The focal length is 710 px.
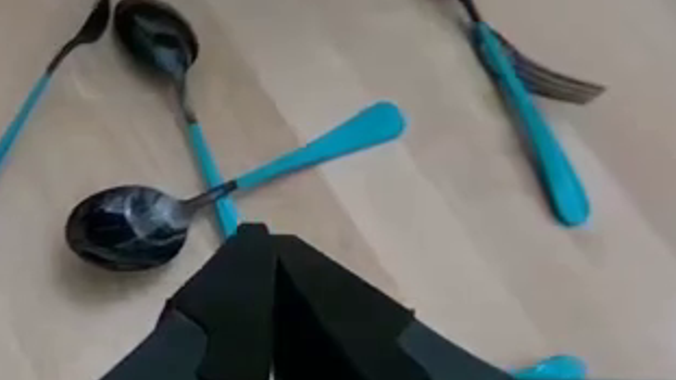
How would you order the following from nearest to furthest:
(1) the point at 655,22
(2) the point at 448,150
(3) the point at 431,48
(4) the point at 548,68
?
(2) the point at 448,150 < (3) the point at 431,48 < (4) the point at 548,68 < (1) the point at 655,22

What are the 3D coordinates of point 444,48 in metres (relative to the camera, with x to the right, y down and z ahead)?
(0.053, -0.073, 0.371)

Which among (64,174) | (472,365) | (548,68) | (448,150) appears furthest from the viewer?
(548,68)

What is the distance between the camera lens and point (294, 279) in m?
0.086

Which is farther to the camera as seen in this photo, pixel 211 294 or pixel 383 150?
pixel 383 150

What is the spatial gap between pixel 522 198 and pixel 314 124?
103mm

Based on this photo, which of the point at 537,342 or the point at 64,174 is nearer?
the point at 64,174

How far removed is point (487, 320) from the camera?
31.0cm

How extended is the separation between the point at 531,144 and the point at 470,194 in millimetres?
50

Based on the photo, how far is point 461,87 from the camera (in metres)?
0.364

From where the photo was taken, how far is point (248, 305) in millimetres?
76

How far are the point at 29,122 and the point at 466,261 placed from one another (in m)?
0.192

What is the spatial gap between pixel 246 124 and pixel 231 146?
0.014 meters

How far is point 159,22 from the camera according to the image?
11.55 inches

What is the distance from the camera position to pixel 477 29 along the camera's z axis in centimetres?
37.8

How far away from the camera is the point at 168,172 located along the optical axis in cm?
28.0

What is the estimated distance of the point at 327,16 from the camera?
1.148 ft

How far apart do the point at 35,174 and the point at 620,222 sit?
268 millimetres

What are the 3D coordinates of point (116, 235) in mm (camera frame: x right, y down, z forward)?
(-76, 16, 235)

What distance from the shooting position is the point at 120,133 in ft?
0.913

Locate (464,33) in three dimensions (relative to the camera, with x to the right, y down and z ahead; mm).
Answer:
(64, -82, 381)

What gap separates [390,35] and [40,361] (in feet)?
0.742
